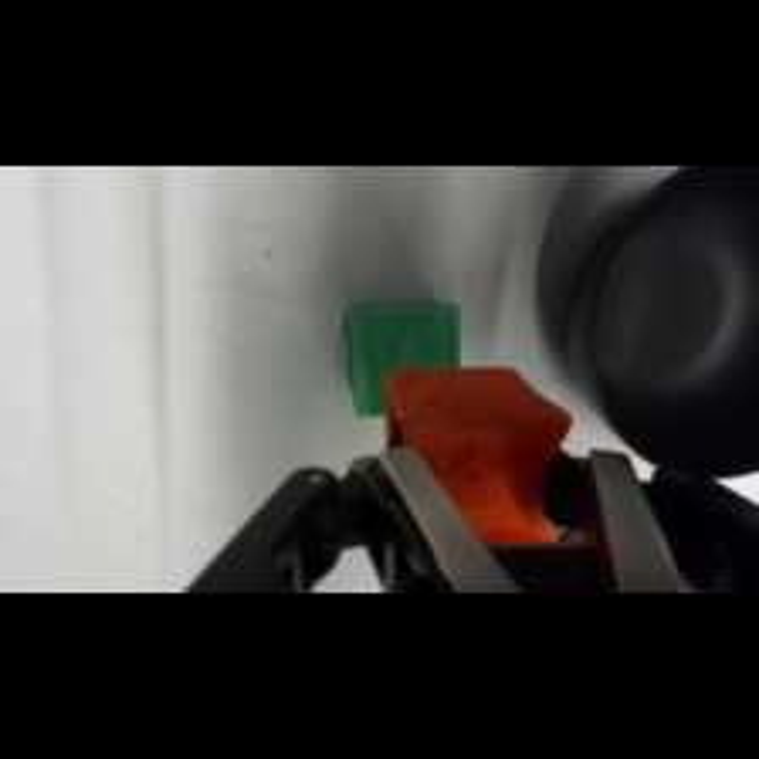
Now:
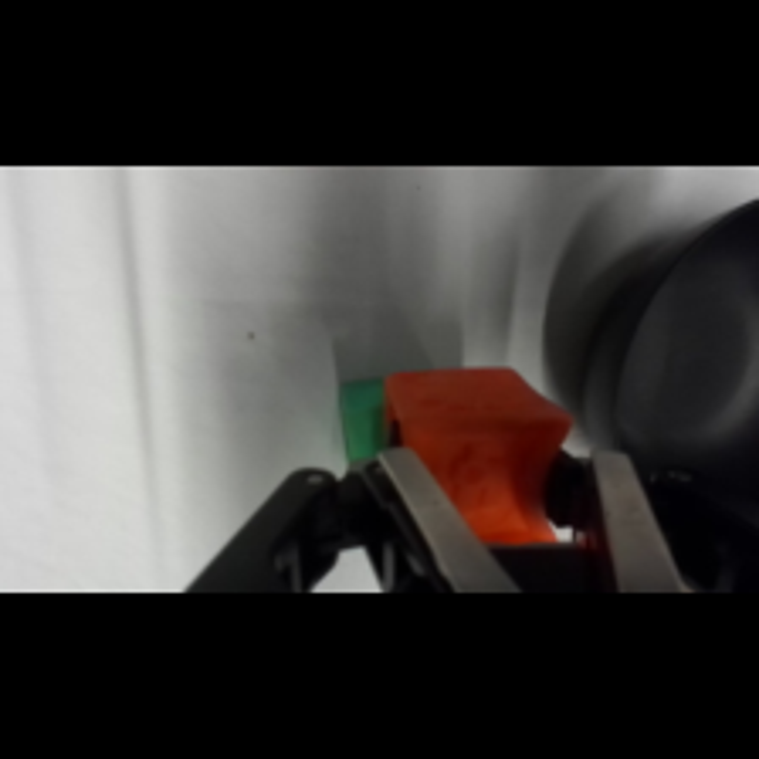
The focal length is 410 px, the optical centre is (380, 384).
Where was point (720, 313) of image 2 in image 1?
[698, 267]
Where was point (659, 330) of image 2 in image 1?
[641, 279]
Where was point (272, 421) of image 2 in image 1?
[284, 340]
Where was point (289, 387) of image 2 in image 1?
[301, 309]
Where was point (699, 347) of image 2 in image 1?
[678, 298]
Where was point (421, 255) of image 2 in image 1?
[428, 194]
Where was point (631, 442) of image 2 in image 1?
[612, 382]
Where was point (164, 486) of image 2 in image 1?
[183, 393]
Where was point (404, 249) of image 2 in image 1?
[413, 187]
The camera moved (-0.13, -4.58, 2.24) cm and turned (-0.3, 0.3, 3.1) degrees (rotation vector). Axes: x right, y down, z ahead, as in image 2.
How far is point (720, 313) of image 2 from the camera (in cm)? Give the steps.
In image 1: (698, 267)
Lens distortion: small
Corrected for the turn = (698, 267) rotated by (0.3, -0.3, -3.1) degrees = (688, 248)
Disparity in y = 248 - 313 = -65 px
Pixels from centre = 248 - 384 = -136 px
Depth = (focal length * move down - pixels from centre * move ahead) / disparity = (410 * (-4.58) - (-136) * 2.24) / (-65) = (-1877.8 - (-304.64)) / (-65) = -1573.16 / (-65) = 24.2 cm
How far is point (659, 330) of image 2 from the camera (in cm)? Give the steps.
In image 1: (641, 279)
Lens distortion: small
Corrected for the turn = (641, 279) rotated by (0.3, -0.3, -3.1) degrees = (632, 263)
Disparity in y = 263 - 330 = -67 px
Pixels from centre = 263 - 384 = -121 px
Depth = (focal length * move down - pixels from centre * move ahead) / disparity = (410 * (-4.58) - (-121) * 2.24) / (-67) = (-1877.8 - (-271.04)) / (-67) = -1606.76 / (-67) = 24.0 cm
